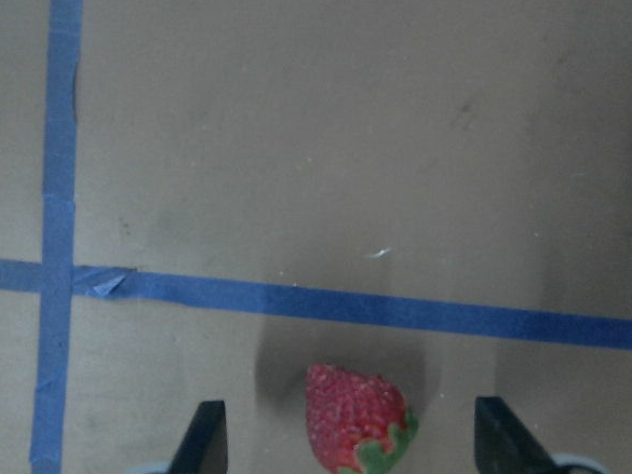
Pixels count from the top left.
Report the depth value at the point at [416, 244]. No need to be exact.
It's about 16 centimeters away.
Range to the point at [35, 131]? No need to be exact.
16 centimeters from the camera.
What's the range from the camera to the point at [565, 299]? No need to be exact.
It's 16 centimeters away.
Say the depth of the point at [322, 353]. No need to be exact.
Maybe 16 centimeters.
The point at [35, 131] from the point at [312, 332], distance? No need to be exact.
About 11 centimeters.
